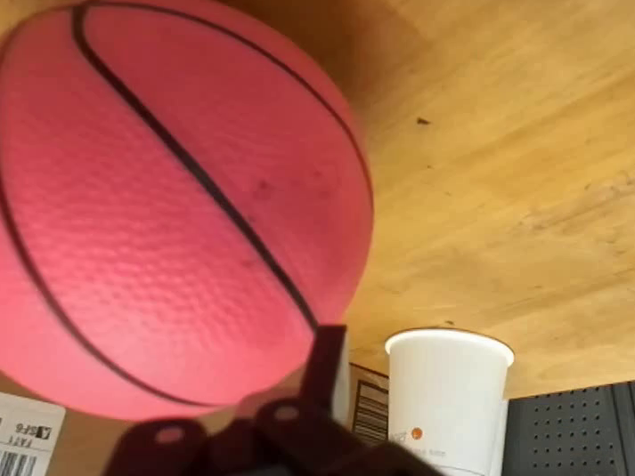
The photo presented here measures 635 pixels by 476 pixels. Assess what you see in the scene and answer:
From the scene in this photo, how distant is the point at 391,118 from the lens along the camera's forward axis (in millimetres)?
233

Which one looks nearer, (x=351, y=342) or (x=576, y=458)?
(x=351, y=342)

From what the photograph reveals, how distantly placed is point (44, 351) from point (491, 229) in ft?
0.644

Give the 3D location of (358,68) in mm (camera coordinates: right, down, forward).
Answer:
(14, -55, 214)

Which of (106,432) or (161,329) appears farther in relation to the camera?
(106,432)

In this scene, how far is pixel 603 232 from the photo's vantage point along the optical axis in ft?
0.892

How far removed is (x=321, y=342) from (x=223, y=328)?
0.023 metres

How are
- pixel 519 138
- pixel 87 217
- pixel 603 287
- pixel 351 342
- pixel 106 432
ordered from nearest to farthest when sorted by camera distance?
pixel 87 217
pixel 519 138
pixel 603 287
pixel 106 432
pixel 351 342

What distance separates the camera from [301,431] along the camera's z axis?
11.0 cm

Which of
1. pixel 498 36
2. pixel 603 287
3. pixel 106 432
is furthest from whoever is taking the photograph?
pixel 106 432

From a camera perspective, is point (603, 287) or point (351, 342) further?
point (351, 342)

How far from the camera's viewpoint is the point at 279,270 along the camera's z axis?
0.497ft

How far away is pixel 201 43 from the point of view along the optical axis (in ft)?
0.509

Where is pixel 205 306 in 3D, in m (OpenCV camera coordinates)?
(-0.024, 0.015, 0.146)

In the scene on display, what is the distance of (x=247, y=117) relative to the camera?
0.152 metres

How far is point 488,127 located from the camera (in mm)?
226

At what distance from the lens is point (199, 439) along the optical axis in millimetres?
109

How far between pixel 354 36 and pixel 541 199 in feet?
0.354

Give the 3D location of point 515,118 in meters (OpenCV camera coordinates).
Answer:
(0.068, -0.041, 0.219)

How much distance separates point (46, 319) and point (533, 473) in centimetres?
109.8

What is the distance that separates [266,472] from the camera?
0.112 metres

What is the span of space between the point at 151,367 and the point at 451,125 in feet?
0.443

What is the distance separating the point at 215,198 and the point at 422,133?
0.373 ft
